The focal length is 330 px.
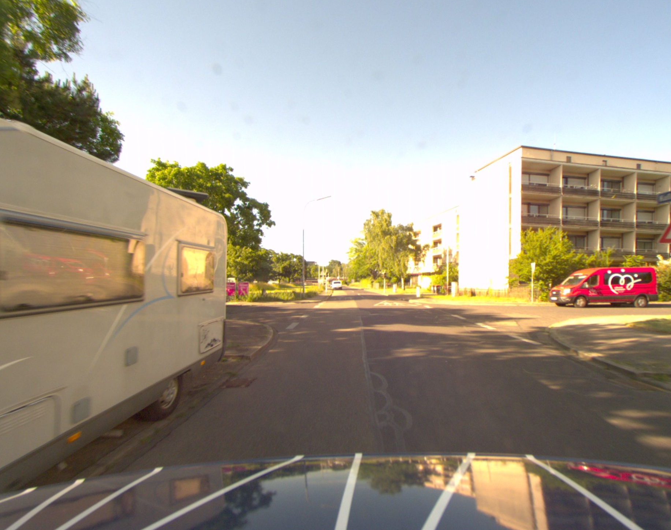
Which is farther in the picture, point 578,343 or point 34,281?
point 578,343

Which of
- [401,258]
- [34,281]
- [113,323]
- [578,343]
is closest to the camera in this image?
[34,281]

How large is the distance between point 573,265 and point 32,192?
88.3 feet

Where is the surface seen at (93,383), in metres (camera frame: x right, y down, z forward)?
(-1.91, 0.95, 2.75)

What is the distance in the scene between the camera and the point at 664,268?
897 inches

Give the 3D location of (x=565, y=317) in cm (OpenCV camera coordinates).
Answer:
(1073, 243, 1458)

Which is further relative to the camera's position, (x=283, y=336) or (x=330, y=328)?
(x=330, y=328)

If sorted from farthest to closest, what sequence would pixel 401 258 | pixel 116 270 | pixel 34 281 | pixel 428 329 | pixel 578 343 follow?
pixel 401 258
pixel 428 329
pixel 578 343
pixel 116 270
pixel 34 281

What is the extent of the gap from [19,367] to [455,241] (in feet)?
175

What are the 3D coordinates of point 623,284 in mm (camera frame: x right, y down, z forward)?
(17206, 1194, 18526)

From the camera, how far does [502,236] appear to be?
29874 mm

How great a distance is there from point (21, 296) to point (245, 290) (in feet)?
75.4

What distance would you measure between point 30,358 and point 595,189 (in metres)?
38.4

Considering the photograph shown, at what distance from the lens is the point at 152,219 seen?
3547mm

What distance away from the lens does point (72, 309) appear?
8.53 feet

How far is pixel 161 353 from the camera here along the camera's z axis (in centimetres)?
369

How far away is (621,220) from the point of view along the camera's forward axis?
3097 centimetres

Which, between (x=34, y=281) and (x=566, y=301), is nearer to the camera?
(x=34, y=281)

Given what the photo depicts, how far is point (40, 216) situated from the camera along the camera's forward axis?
7.74 ft

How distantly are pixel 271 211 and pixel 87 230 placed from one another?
1234 inches

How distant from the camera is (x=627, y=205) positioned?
3069 cm

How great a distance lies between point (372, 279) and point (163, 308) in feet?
247

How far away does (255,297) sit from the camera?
79.7ft
